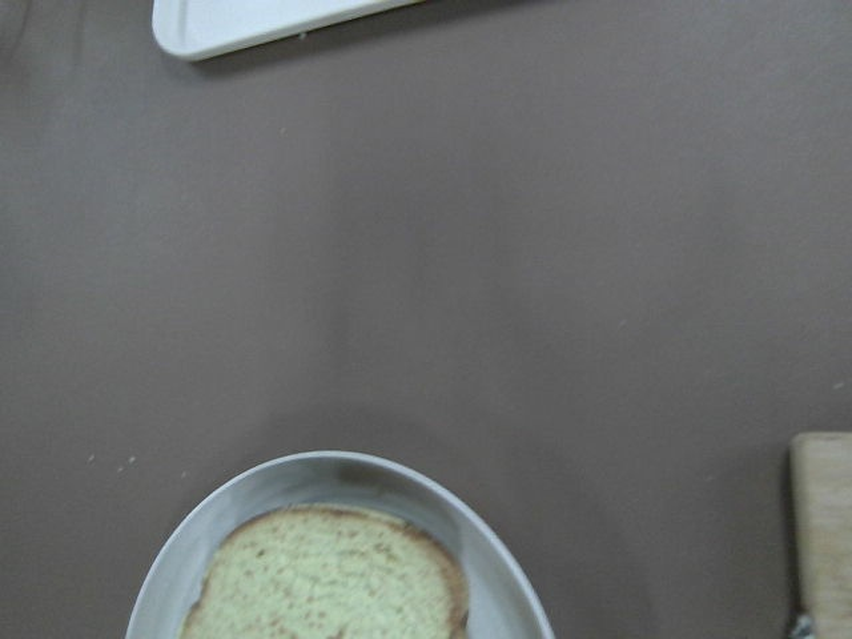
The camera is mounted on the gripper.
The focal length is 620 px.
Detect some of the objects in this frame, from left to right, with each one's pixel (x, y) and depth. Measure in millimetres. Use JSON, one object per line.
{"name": "bread slice", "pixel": [317, 571], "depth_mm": 254}
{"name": "wooden cutting board", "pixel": [822, 462], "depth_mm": 211}

